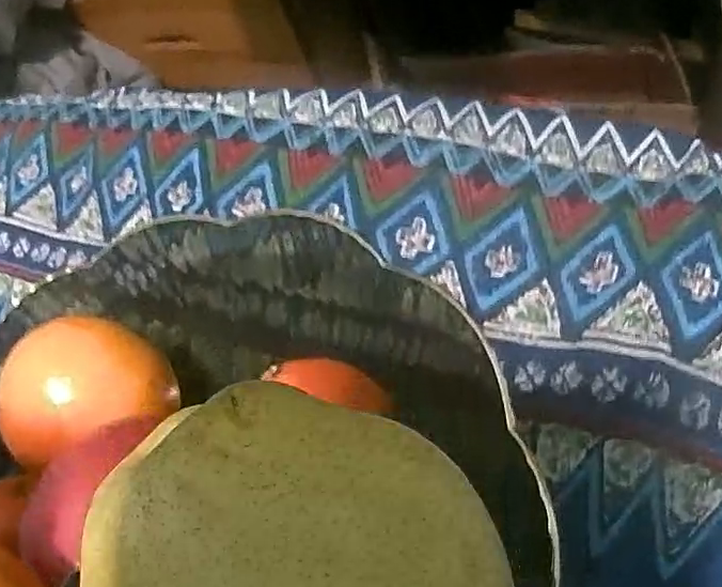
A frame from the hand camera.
Now determine: pixel (151,562) or pixel (559,434), which is farther from the camera?
Answer:
pixel (559,434)
How far does the camera sit from pixel (637,427)? I need it in inches. Number only.
Answer:
6.9
Farther one, pixel (348,569) or pixel (286,3)?
Answer:
pixel (286,3)
8.9 inches — is pixel (652,408) closer than that to the camera? Write 1 for yes and 0 for no.
Answer:
1
So how far is pixel (151,562) from pixel (286,3)? I need it in inches. Number only.
Answer:
27.0
Camera-to-pixel (281,197) range? I need it in inches. Number only.
Answer:
10.7
